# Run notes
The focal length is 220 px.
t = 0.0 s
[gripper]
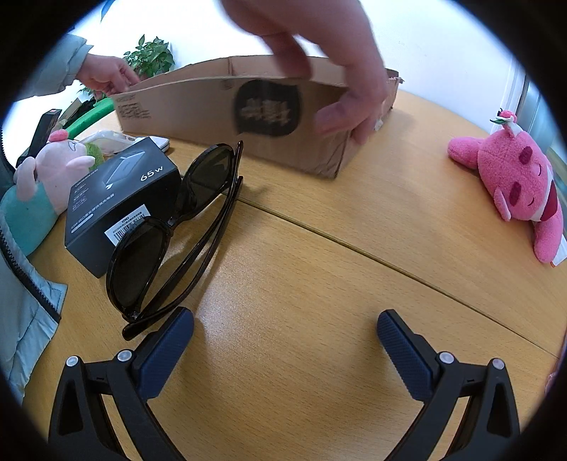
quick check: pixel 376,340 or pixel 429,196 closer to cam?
pixel 376,340

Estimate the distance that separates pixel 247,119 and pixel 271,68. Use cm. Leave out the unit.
29.6

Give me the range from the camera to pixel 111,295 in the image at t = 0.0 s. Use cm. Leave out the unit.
8.1

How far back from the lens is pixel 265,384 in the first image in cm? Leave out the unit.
8.2

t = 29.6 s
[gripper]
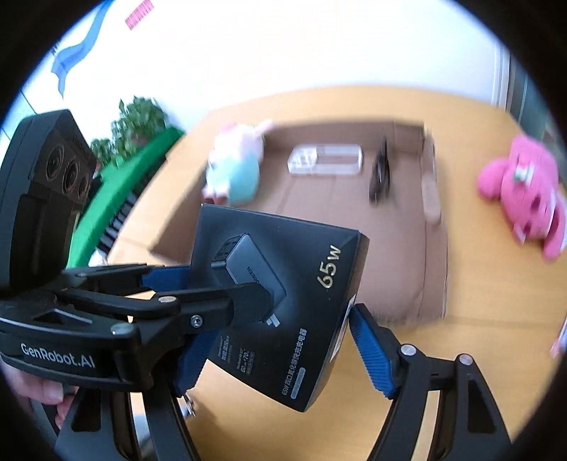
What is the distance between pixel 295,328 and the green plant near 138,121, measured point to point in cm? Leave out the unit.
137.4

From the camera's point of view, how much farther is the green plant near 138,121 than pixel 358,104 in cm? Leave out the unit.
35.7

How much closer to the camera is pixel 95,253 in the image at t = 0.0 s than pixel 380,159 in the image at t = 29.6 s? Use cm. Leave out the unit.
24.8

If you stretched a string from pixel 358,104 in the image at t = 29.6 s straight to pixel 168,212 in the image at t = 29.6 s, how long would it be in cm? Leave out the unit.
64.7

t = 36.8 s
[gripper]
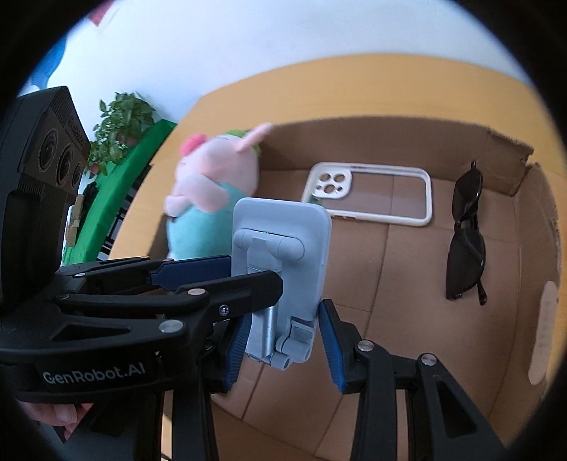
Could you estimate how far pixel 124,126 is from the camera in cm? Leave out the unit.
75.9

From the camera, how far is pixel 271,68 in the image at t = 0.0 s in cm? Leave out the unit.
32.9

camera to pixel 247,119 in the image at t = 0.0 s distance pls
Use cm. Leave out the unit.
16.1

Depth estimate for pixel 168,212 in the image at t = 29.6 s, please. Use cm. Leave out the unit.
54.7

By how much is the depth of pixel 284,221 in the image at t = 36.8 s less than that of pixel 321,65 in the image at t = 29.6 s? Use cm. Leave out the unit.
49.0

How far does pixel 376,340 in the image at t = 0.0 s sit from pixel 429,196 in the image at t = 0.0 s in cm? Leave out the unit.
14.5

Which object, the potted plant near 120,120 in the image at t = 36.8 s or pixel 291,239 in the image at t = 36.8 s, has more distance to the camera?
potted plant near 120,120 in the image at t = 36.8 s

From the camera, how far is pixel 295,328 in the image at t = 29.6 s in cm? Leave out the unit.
10.5

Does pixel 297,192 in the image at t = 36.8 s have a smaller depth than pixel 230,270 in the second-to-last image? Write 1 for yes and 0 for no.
0

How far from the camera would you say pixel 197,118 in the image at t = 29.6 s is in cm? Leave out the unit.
103.1

